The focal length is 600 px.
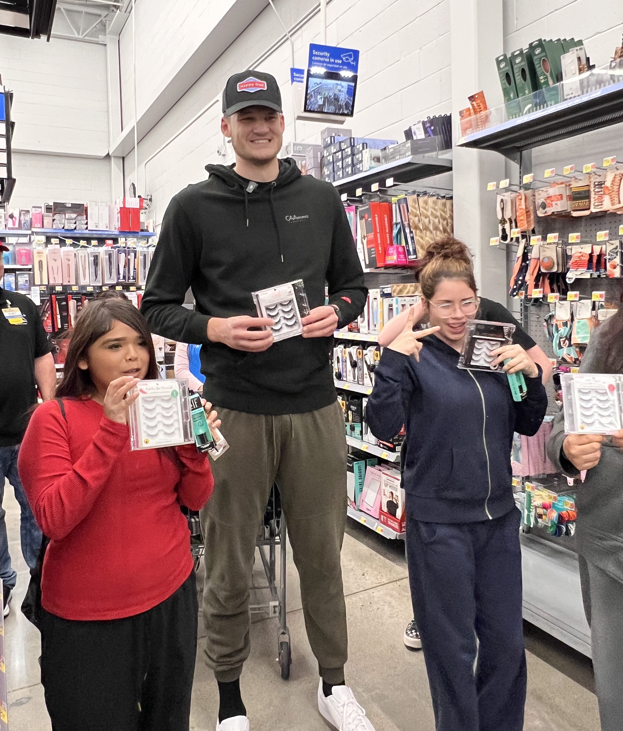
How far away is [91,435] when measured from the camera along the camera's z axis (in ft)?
4.38

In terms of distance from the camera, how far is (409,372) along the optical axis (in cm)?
168

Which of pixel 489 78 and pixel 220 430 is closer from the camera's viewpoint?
pixel 220 430

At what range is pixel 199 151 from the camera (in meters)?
7.99

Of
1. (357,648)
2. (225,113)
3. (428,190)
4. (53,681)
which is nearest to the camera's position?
(53,681)

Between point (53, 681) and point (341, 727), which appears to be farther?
point (341, 727)

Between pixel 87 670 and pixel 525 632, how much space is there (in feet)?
7.09

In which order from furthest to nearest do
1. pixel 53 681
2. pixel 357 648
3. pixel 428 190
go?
pixel 428 190 → pixel 357 648 → pixel 53 681

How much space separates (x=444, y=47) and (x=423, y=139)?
34.5 inches

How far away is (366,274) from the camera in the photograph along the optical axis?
4.45 meters

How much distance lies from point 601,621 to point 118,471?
3.75 feet

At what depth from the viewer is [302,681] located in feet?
7.88

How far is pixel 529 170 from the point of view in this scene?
3201 mm

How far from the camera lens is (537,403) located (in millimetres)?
1680

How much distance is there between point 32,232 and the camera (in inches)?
256

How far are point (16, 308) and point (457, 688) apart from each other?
105 inches

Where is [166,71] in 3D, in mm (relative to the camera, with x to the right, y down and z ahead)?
(-1964, -3993, 8133)

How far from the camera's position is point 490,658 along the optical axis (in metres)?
1.64

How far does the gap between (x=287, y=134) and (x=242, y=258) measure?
4.84 m

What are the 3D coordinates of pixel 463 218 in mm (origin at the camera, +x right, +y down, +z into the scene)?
(833, -804, 3270)

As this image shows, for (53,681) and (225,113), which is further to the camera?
(225,113)

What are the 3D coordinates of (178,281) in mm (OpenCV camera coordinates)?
(-396, -248, 1779)

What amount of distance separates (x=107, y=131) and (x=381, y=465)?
1048 centimetres
